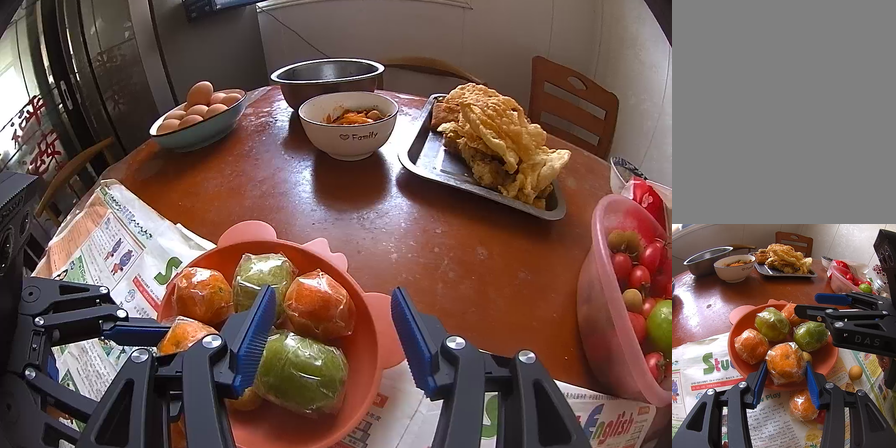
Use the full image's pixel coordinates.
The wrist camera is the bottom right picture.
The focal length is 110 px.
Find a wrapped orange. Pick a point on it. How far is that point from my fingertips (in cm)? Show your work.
Where the fingertips would meet: pixel (785, 367), depth ≈ 13.1 cm
Wrapped orange: pixel (784, 362), depth ≈ 10.1 cm
Forward = object depth - fingertip depth = 10.1 - 13.1 = -3.0 cm
Right of the fingertips ≈ 0.0 cm
Down from the fingertips ≈ -1.2 cm
Total distance = √(forward² + right² + down²) = √((-3.0)² + 0.0² + (-1.2)²) = 3.2 cm
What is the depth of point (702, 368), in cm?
11.6
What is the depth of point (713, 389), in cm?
6.4
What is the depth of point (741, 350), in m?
0.115
